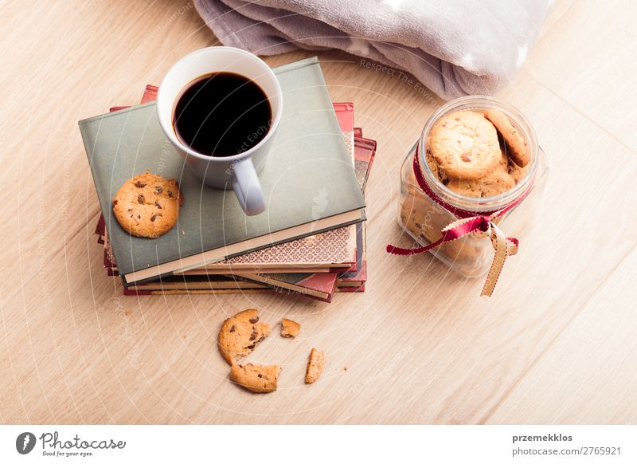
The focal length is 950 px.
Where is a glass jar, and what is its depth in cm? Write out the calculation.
Position in the image: (439, 217)
Edges: (430, 252), (522, 115)
Span in pixels = √((522 - 430)² + (252 - 115)²) = 165 px
Real span ≈ 11.8 cm
Depth = focal length · real span / span in pixels = 950 · 11.8 / 165 = 67.9 cm
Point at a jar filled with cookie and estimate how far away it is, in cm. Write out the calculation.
Position in the image: (470, 186)
Edges: (453, 269), (493, 98)
Span in pixels = √((493 - 453)² + (269 - 98)²) = 176 px
Real span ≈ 11.7 cm
Depth = focal length · real span / span in pixels = 950 · 11.7 / 176 = 63.2 cm
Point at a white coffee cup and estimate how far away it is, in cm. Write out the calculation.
Position in the image: (233, 163)
Edges: (203, 49), (248, 214)
Span in pixels = √((248 - 203)² + (214 - 49)²) = 171 px
Real span ≈ 11.3 cm
Depth = focal length · real span / span in pixels = 950 · 11.3 / 171 = 62.8 cm
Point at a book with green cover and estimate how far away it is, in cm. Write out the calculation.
Position in the image: (218, 210)
Edges: (101, 206), (349, 160)
Span in pixels = √((349 - 101)² + (206 - 160)²) = 252 px
Real span ≈ 17.7 cm
Depth = focal length · real span / span in pixels = 950 · 17.7 / 252 = 66.7 cm
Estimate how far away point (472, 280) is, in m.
0.714
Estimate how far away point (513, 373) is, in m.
0.703
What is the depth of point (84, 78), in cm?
73.9
